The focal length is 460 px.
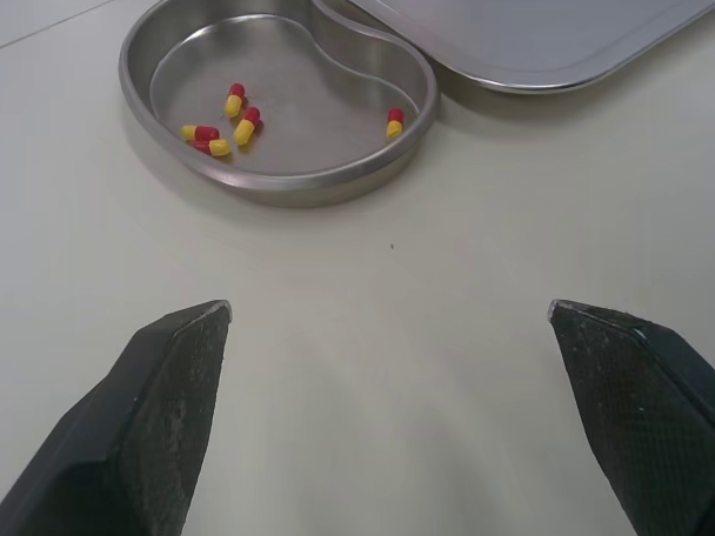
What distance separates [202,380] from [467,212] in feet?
0.46

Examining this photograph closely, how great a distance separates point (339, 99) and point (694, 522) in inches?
8.60

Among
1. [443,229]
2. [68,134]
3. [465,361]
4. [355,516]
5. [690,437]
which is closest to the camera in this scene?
[690,437]

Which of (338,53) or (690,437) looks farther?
(338,53)

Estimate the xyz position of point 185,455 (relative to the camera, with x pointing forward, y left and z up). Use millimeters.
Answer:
(73, 28, -30)

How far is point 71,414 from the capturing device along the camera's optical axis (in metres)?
0.06

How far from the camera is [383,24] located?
0.23 metres

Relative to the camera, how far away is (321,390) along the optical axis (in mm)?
157

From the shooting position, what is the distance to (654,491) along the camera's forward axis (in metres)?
0.07

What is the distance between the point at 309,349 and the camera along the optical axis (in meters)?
0.17

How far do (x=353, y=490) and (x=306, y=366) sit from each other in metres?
0.04

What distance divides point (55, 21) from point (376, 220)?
0.28m

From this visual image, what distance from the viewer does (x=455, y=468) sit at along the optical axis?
0.14 m

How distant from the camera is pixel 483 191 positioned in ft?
0.65

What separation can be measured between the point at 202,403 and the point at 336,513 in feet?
0.25

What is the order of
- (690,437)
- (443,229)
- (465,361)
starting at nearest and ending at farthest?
(690,437) < (465,361) < (443,229)

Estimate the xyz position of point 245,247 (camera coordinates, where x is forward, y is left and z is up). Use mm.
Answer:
(189, 46, 8)

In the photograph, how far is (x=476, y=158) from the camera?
20.6 cm

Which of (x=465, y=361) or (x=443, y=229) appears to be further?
(x=443, y=229)

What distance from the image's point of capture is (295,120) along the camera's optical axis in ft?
0.76

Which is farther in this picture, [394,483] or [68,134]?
[68,134]

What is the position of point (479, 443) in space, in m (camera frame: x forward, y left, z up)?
(0.143, -0.038, -0.055)

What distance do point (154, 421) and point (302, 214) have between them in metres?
0.14
